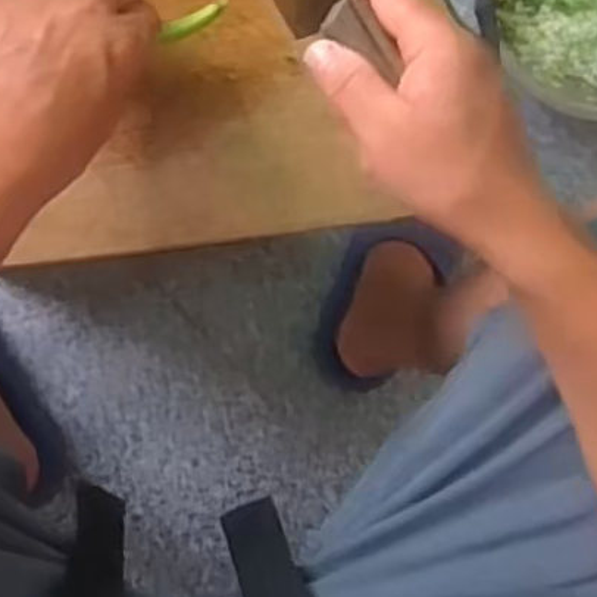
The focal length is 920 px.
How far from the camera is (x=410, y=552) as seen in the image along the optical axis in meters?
0.483

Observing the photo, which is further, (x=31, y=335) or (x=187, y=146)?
(x=31, y=335)

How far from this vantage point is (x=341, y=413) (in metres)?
0.927

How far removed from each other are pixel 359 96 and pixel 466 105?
0.047m

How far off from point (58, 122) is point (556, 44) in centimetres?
69.0

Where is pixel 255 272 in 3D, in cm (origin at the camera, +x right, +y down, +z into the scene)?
(-4.4, -2.6, 90.5)

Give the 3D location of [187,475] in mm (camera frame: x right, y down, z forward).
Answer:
(-108, 170, 892)

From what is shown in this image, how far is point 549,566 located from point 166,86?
1.050 ft

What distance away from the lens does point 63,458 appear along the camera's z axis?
869 millimetres

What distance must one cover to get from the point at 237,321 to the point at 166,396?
0.100 metres

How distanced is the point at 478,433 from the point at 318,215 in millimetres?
158

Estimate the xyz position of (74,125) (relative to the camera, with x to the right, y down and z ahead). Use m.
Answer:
(-0.100, -0.077, 0.400)

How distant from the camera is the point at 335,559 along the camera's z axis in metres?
0.494

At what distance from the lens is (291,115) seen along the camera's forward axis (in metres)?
0.537

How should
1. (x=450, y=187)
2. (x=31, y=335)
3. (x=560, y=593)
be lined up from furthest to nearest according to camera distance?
(x=31, y=335) → (x=560, y=593) → (x=450, y=187)

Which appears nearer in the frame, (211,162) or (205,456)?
(211,162)

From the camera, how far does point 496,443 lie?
479 mm

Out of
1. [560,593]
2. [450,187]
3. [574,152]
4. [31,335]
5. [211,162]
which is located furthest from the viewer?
[574,152]

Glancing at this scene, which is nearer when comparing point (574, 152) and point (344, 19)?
point (344, 19)

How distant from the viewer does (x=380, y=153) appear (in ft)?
1.322

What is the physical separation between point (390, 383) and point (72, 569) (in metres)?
0.507

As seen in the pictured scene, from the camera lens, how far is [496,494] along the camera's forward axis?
484 millimetres

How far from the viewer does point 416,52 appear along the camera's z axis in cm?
40.3
